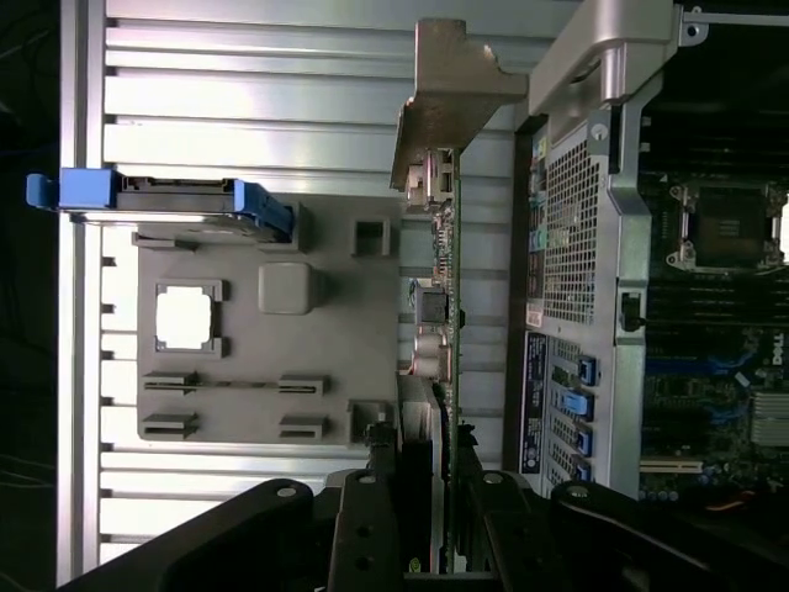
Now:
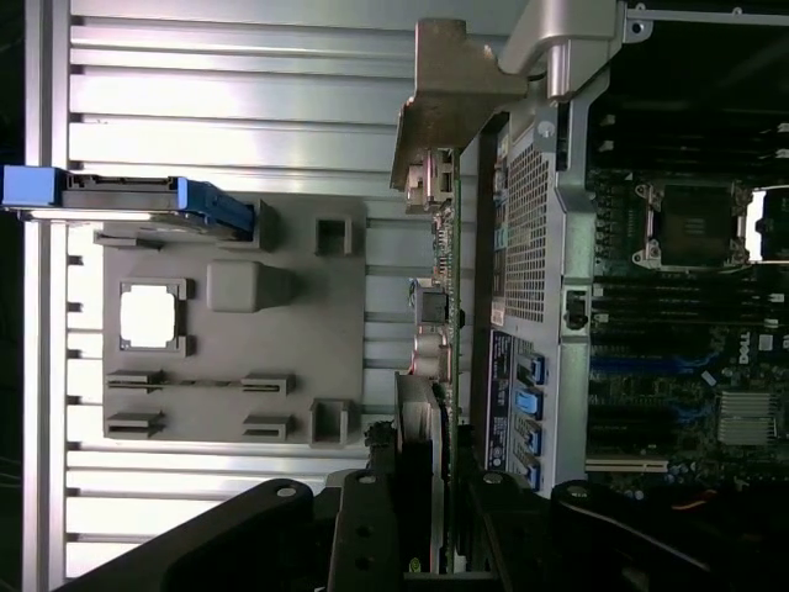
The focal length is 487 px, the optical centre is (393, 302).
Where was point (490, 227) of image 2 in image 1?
[524, 229]
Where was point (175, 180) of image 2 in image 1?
[231, 182]
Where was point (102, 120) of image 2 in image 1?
[136, 121]
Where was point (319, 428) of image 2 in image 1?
[356, 429]
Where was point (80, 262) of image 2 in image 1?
[113, 263]
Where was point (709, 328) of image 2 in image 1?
[743, 329]
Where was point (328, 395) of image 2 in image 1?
[364, 396]
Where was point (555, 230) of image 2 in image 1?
[608, 232]
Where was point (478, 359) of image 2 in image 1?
[513, 360]
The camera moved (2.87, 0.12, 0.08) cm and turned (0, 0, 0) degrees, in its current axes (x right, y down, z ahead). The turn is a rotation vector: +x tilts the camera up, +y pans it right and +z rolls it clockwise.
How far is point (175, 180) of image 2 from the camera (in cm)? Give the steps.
In image 1: (231, 182)
Lens distortion: small
Corrected for the turn = (231, 182) rotated by (0, 0, 0) degrees = (231, 182)
Shift in x = 231 − 175 = 56 px
Pixels from centre = 231 − 393 = -162 px
Depth = (focal length × move right − pixels from centre × move ahead) / shift = (487 × 2.87 − (-162) × 0.08) / 56 = (1397.69 − (-12.96)) / 56 = 1410.65 / 56 = 25.2 cm
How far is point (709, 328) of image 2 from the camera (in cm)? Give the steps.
In image 1: (743, 329)
Lens distortion: small
Corrected for the turn = (743, 329) rotated by (0, 0, 0) degrees = (743, 329)
Shift in x = 743 − 709 = 34 px
Pixels from centre = 743 − 393 = 350 px
Depth = (focal length × move right − pixels from centre × move ahead) / shift = (487 × 2.87 − 350 × 0.08) / 34 = (1397.69 − 28) / 34 = 1369.69 / 34 = 40.3 cm
